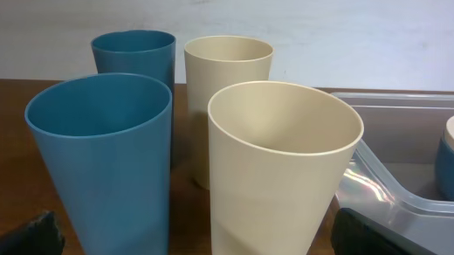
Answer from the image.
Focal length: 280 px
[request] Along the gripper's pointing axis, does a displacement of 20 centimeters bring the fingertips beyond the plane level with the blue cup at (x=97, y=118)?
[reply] yes
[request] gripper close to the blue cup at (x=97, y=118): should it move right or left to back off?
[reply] right
